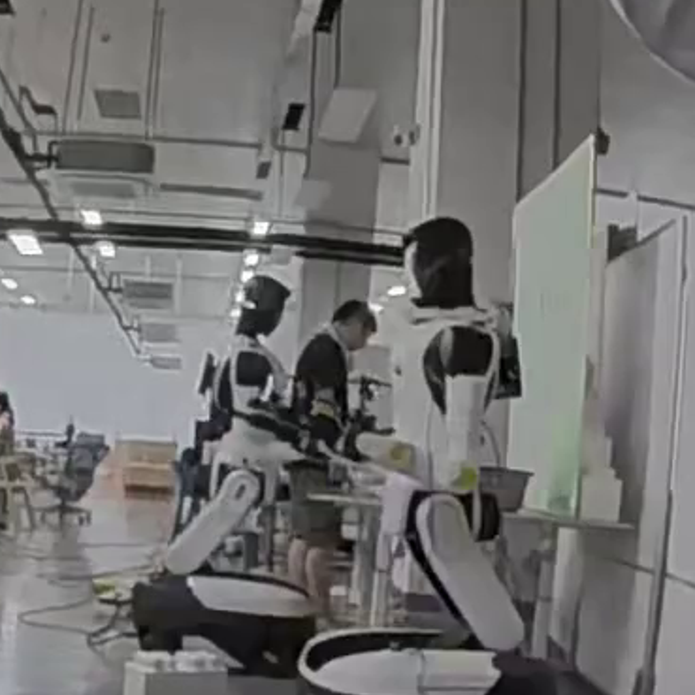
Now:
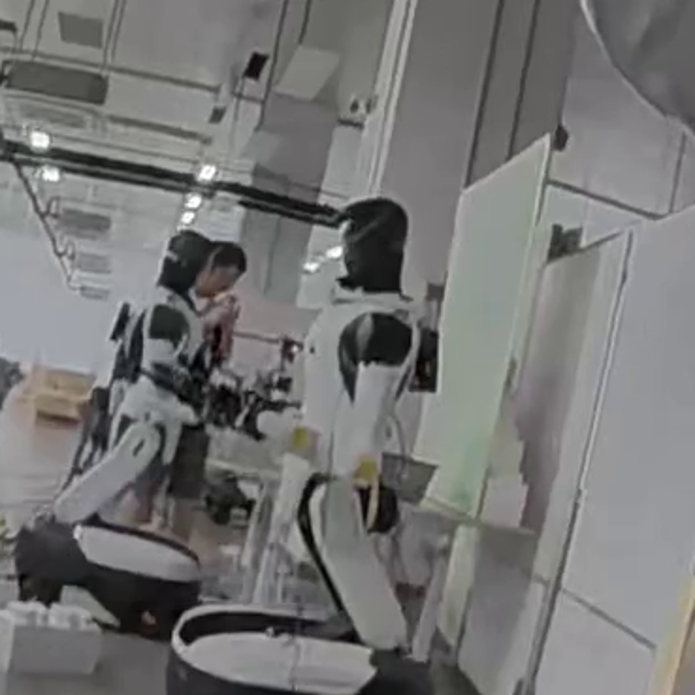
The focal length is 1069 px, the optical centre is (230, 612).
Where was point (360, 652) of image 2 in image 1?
[483, 656]
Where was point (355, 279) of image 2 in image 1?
[429, 298]
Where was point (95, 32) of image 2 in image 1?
[133, 105]
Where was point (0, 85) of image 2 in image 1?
[49, 168]
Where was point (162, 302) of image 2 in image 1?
[245, 348]
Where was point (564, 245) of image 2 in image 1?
[621, 243]
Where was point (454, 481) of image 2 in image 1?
[550, 485]
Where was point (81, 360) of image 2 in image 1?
[163, 429]
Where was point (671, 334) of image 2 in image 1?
out of view
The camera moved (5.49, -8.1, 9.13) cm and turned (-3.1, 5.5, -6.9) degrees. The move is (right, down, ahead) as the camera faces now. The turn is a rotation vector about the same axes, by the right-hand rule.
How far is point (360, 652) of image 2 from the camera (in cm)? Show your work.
In image 1: (483, 656)
Lens distortion: small
Without the rotation = (483, 656) rotated by (3.1, -5.5, 6.9) degrees = (373, 621)
Shift in y = 621 - 652 = -31 px
Pixels from centre = 621 - 612 = 9 px
Depth = (focal length * move down - pixels from centre * move ahead) / shift = (1069 * (-8.1) - 9 * 9.13) / (-31) = (-8658.9 - 82.17) / (-31) = -8741.07 / (-31) = 282.0 cm
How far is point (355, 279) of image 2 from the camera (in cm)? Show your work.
In image 1: (429, 298)
Lens distortion: too large to triangulate
Depth ~ 276.8 cm
